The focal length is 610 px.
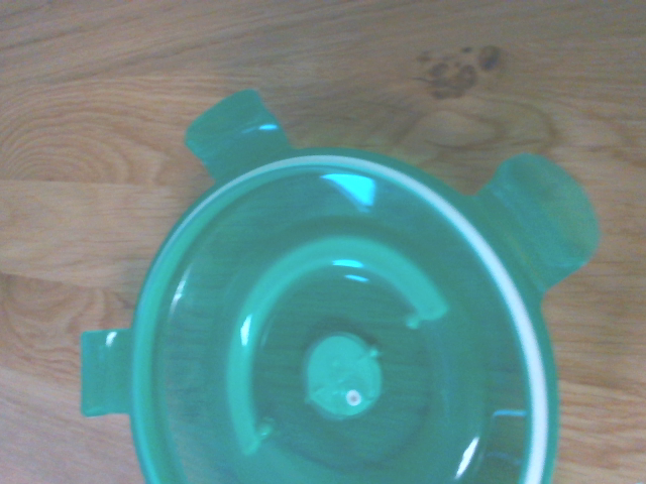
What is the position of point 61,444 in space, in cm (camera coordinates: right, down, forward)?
(-13.3, 10.5, 31.1)

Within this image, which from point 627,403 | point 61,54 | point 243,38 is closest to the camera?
point 627,403

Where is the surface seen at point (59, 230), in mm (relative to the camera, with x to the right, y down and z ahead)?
(-136, -3, 316)

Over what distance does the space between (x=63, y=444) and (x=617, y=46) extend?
29.9 cm

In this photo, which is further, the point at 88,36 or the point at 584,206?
the point at 88,36

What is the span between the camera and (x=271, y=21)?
0.824ft

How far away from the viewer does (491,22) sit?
208 mm

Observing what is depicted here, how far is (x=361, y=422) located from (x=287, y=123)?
0.118 metres

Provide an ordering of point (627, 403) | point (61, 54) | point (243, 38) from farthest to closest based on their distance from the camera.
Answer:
1. point (61, 54)
2. point (243, 38)
3. point (627, 403)

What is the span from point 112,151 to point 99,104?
26mm

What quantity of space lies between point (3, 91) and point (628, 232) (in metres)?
0.324

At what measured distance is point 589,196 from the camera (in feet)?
0.625

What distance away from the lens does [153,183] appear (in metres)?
0.283

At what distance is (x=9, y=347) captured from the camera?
13.12 inches

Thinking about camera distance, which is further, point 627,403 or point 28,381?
point 28,381

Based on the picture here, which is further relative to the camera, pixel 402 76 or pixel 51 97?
pixel 51 97

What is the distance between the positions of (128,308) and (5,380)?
103 millimetres

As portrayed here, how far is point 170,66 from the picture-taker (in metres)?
0.280

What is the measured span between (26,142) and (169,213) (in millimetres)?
112

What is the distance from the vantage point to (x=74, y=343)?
0.307 metres

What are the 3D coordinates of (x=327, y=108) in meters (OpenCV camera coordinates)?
(0.001, -0.049, 0.236)

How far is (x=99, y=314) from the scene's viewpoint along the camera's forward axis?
0.299 m

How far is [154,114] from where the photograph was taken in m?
0.284
